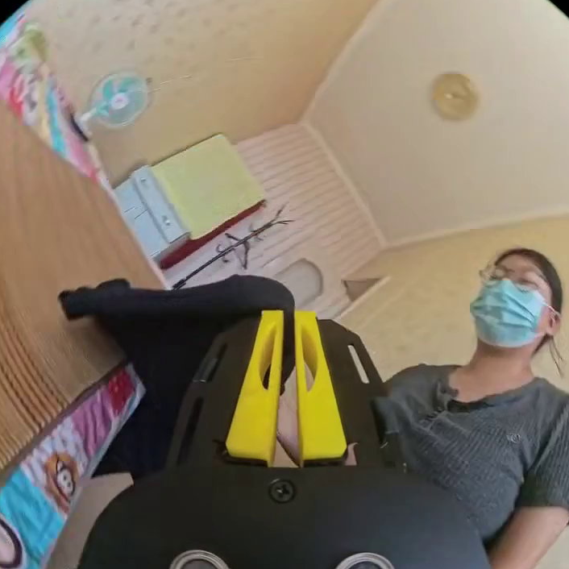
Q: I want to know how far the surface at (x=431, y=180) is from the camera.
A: Somewhere near 207.1 centimetres.
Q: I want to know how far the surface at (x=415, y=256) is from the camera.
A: Somewhere near 229.4 centimetres.
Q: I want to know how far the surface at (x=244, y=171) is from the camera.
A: Somewhere near 245.2 centimetres.
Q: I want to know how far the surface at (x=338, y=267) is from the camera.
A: Somewhere near 314.3 centimetres.
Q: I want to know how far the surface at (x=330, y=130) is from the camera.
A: Somewhere near 286.3 centimetres.
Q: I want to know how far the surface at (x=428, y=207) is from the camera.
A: Somewhere near 231.7 centimetres.
